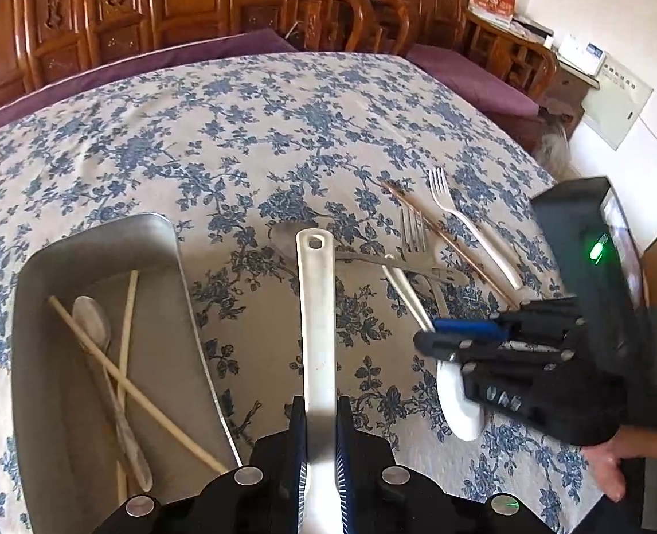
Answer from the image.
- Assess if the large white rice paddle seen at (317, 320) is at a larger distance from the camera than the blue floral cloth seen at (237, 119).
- No
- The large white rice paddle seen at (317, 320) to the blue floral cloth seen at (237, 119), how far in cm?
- 37.6 cm
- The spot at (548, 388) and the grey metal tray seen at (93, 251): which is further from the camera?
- The grey metal tray seen at (93, 251)
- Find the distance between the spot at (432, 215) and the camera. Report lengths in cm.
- 34.0 cm
